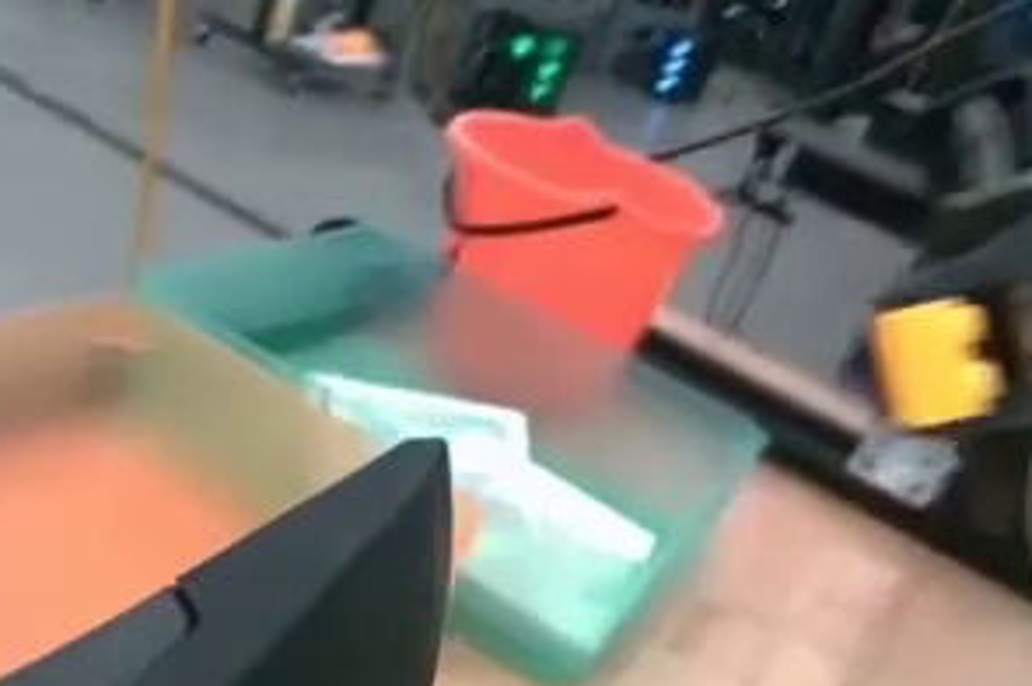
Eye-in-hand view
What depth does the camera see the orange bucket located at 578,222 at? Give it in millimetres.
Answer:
588 millimetres
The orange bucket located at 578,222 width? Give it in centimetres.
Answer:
13.0 centimetres
